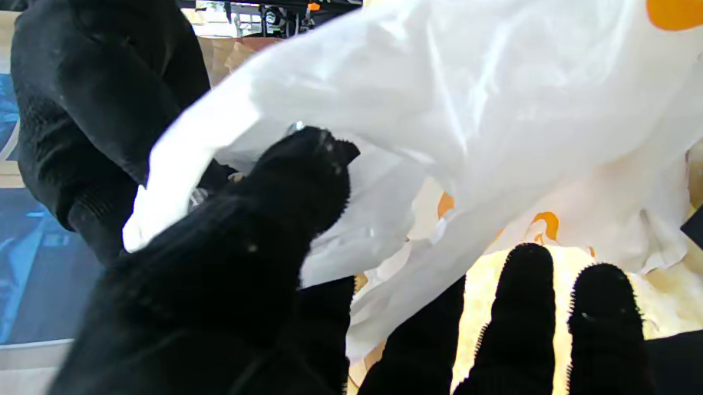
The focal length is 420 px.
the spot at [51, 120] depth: 15.0 cm.
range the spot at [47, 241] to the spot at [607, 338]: 60.0 cm.
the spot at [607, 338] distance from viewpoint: 10.7 cm.
